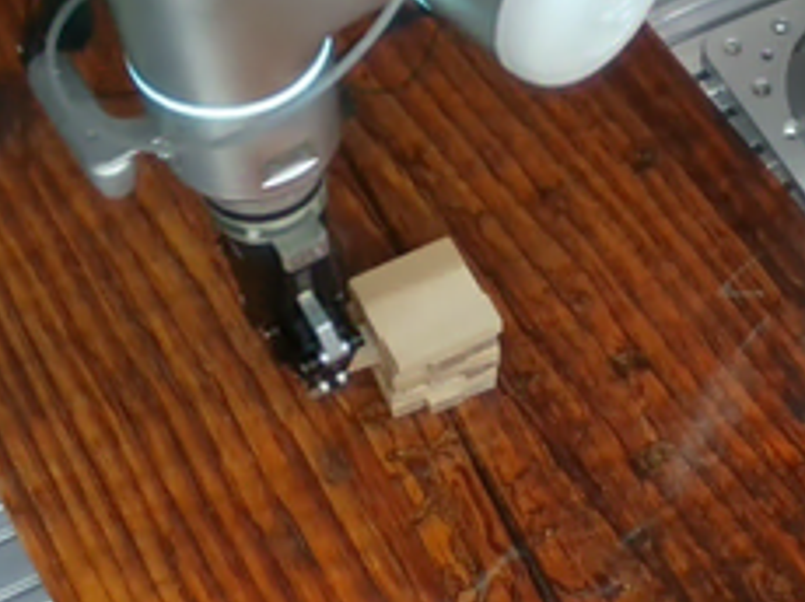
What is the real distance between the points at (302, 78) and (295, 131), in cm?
3.2
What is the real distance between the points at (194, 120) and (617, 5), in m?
0.217
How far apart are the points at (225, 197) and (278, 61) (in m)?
0.100
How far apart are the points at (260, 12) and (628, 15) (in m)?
0.166
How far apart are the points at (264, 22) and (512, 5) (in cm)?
11.6
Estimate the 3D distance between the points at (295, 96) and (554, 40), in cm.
14.5
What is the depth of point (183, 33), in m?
0.721
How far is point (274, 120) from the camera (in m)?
0.789
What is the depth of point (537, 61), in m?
0.720
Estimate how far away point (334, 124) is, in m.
0.833
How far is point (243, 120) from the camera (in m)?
0.775
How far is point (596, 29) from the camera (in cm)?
72.5
